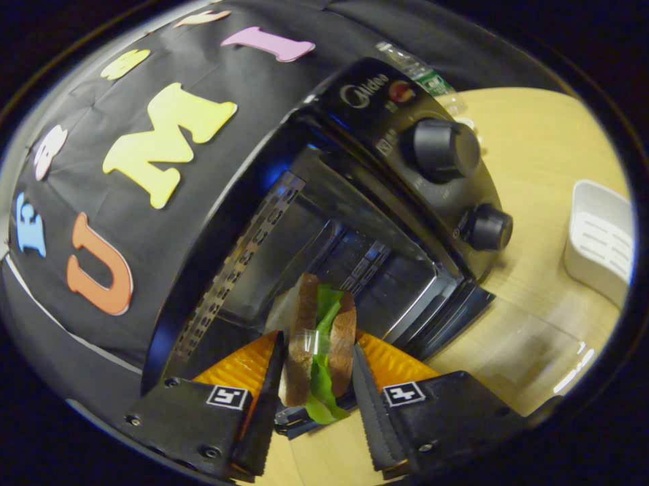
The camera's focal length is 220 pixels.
- the depth at the sandwich at pixel 320,344?
(1) 0.176 metres
(2) 0.064 metres
(3) 0.106 metres
- (3)
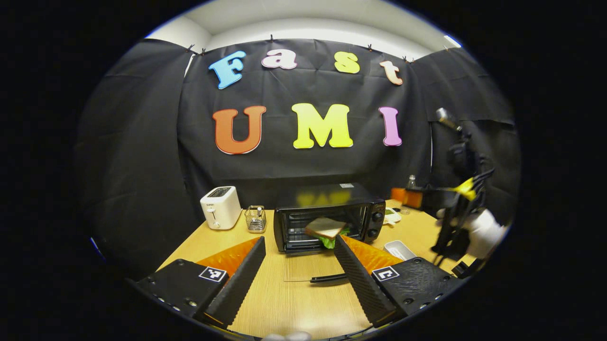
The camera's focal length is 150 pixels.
- the depth at the point at 430,194?
(1) 1.739 metres
(2) 3.233 metres
(3) 0.503 metres
(4) 0.935 metres
- (3)
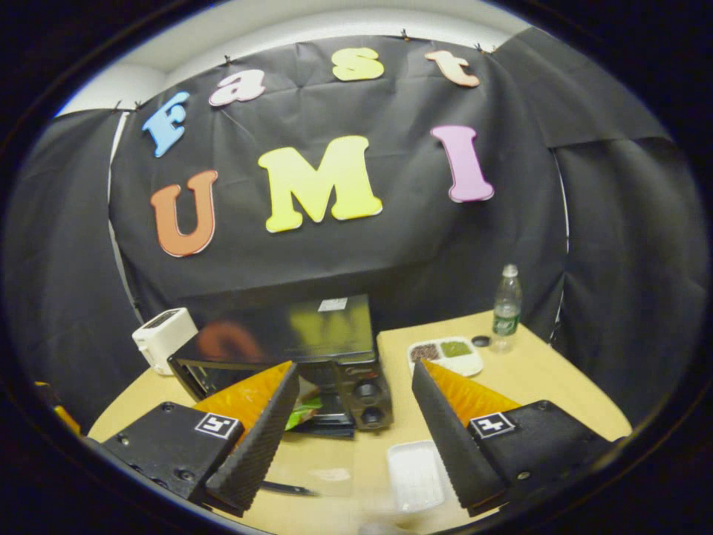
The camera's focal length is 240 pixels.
- the depth at the oven at pixel 291,345?
(1) 0.152 metres
(2) 0.584 metres
(3) 0.298 metres
(4) 1.142 metres
- (3)
